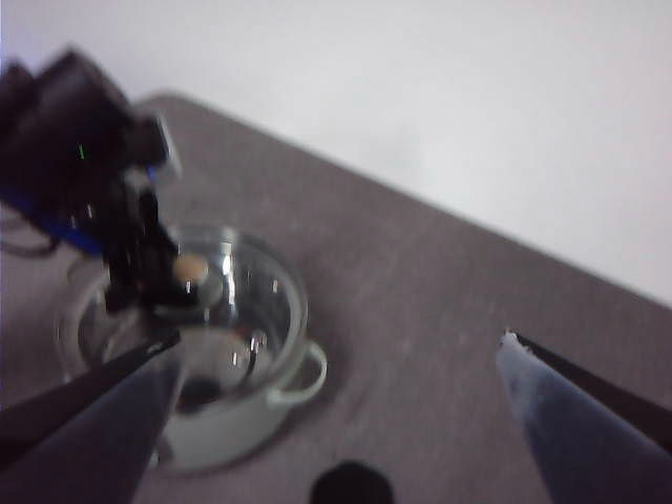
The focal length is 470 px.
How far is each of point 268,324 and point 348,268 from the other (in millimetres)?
218

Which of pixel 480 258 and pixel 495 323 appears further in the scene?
pixel 480 258

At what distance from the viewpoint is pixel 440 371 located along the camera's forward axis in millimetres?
633

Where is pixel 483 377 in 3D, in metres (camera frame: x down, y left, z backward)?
(0.170, -0.186, -0.636)

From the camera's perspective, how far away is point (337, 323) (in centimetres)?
66.4

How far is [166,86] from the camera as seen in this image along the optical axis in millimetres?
1069

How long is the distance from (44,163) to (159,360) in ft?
0.86

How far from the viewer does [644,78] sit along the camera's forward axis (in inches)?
24.41

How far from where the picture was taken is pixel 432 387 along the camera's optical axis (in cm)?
61.2

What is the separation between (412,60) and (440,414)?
537mm

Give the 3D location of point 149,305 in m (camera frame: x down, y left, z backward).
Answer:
(0.049, 0.176, -0.430)

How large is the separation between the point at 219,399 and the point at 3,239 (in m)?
0.49

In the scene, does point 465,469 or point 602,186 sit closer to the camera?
point 465,469

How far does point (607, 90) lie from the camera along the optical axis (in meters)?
0.65

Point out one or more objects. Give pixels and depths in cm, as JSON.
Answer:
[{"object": "pot", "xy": [247, 420], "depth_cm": 44.1}]

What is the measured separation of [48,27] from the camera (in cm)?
113.9

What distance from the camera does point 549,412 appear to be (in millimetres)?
107

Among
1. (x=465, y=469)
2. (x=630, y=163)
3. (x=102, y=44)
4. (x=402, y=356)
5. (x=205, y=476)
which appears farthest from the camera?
(x=102, y=44)
